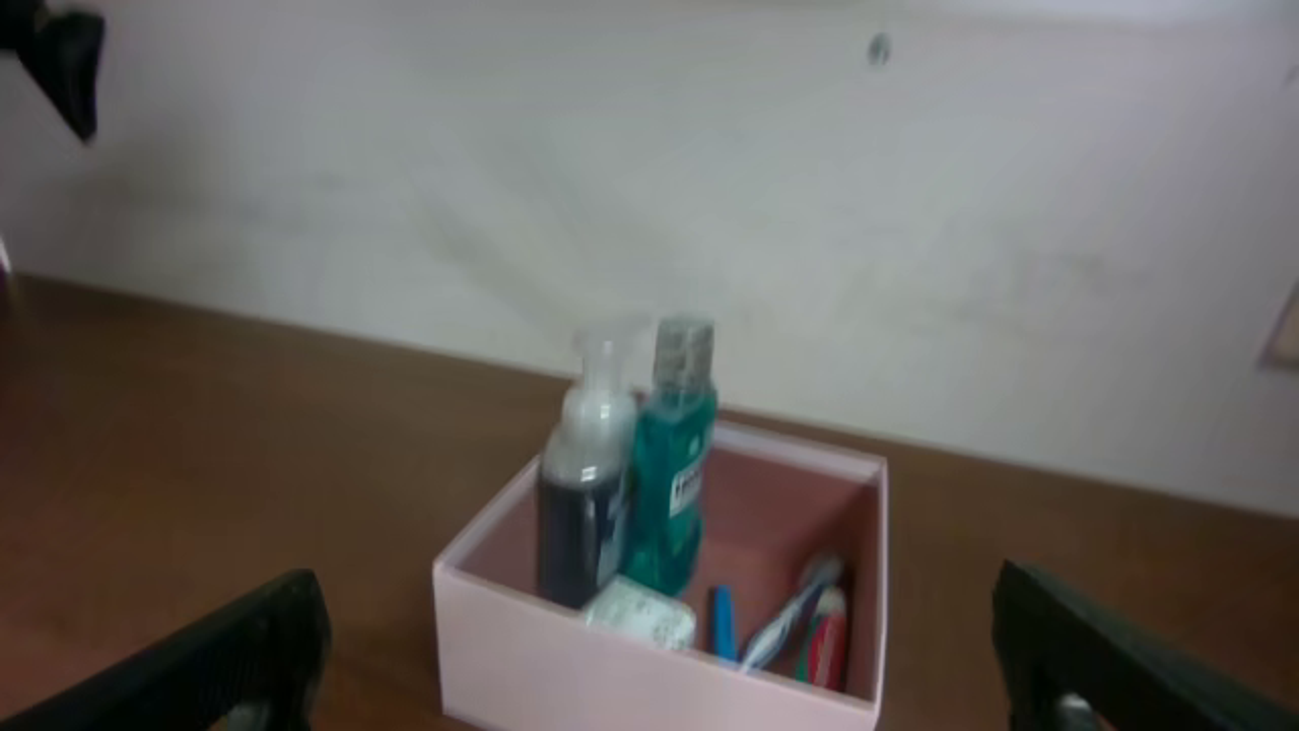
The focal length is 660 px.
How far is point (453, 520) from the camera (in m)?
0.468
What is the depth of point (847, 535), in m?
0.426
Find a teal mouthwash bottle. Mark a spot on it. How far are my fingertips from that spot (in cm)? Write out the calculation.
Where the fingertips would meet: at (642, 605), depth ≈ 9.5 cm
Teal mouthwash bottle: at (678, 409), depth ≈ 35.3 cm
Ahead = object depth - fingertip depth = 35.3 - 9.5 = 25.8 cm
Right of the fingertips ≈ 1.9 cm
Down from the fingertips ≈ -1.1 cm
Total distance = sqrt(ahead^2 + right^2 + down^2) = sqrt(25.8^2 + 1.9^2 + (-1.1)^2) = 25.9 cm
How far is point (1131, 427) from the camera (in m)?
0.570
